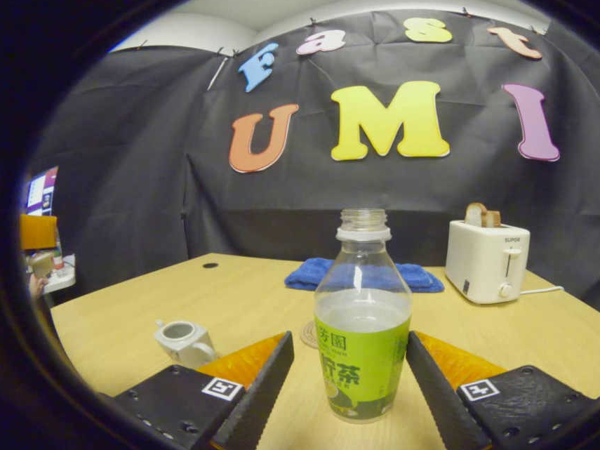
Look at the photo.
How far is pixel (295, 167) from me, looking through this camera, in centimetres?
Approx. 76.9 cm.
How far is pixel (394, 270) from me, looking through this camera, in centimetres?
Approx. 12.8 cm.
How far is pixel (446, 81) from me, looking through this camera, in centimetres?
Approx. 45.8 cm.
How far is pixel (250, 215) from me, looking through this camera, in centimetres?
Approx. 86.8 cm.
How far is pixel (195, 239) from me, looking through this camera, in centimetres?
Approx. 106.6 cm.
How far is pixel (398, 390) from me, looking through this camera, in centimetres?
Approx. 16.5 cm.
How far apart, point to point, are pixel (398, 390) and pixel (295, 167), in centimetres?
Approx. 75.3 cm.
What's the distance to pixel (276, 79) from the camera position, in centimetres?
Approx. 83.1 cm.
